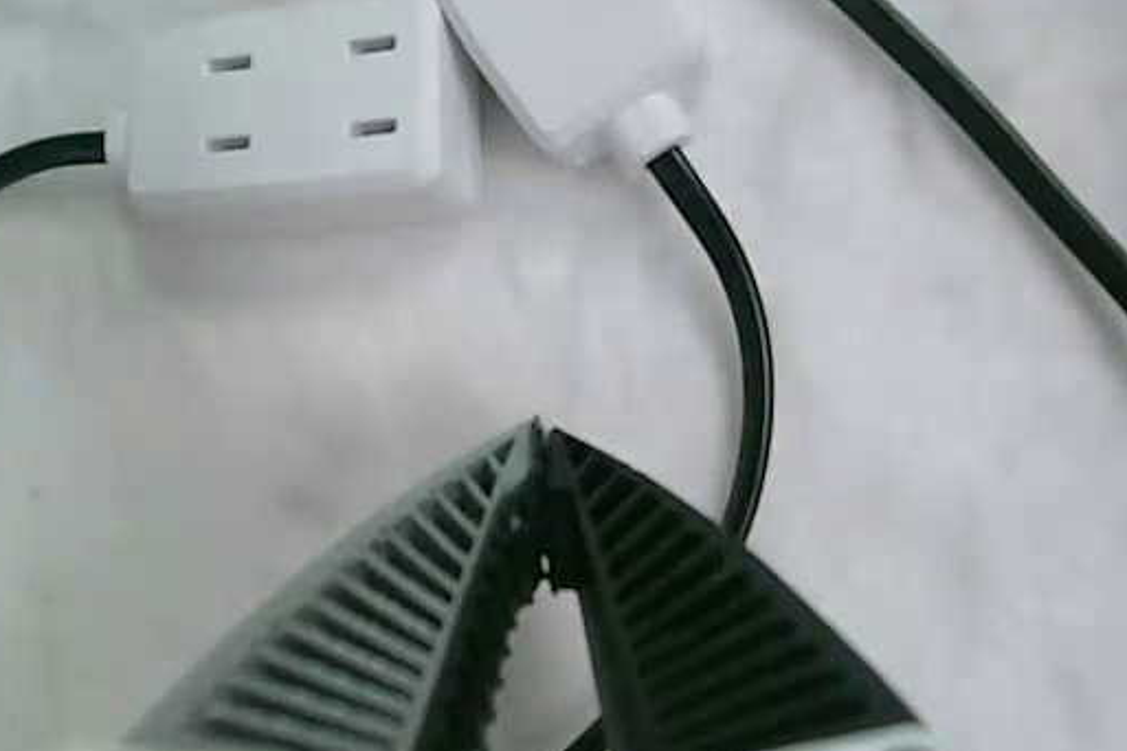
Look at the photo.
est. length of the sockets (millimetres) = 50
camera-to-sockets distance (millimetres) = 137
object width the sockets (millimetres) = 28
